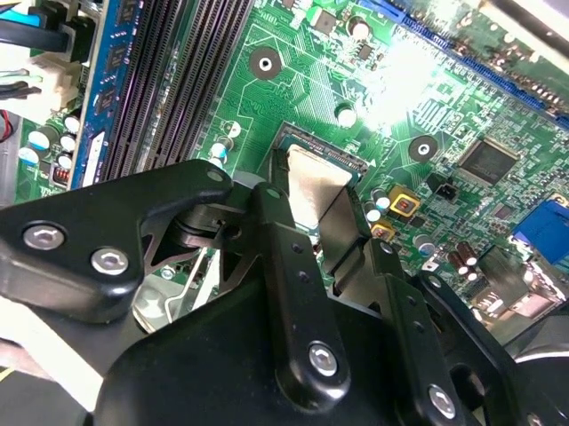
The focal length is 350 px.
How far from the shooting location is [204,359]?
6.1 centimetres

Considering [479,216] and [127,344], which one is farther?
[479,216]

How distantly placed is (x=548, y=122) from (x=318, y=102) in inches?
3.77

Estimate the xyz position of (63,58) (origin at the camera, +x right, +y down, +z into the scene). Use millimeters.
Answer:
(-71, -49, 111)

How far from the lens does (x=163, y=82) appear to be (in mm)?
135

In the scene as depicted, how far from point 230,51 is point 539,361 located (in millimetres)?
171

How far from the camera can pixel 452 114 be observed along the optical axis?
0.143 metres

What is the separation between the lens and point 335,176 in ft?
0.497

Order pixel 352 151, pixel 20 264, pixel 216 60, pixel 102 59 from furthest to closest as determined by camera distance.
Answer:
pixel 352 151 → pixel 216 60 → pixel 102 59 → pixel 20 264

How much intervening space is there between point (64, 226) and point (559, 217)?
19.1 centimetres

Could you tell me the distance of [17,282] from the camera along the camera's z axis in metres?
0.059

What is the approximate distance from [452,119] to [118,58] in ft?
0.420

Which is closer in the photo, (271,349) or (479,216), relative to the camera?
(271,349)

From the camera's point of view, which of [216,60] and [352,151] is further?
[352,151]

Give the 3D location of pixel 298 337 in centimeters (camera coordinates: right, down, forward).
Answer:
(0.3, 2.4, 6.6)

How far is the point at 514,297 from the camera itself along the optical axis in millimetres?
156

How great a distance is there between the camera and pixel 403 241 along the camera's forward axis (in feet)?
0.585

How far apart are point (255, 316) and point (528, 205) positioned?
15.5cm

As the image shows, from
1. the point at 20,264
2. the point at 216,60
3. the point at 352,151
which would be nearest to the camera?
the point at 20,264

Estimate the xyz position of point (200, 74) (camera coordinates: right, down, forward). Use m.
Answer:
(-0.032, -0.052, 0.133)

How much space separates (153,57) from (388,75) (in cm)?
8.8

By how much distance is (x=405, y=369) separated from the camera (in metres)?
0.074

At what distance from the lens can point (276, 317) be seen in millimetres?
72
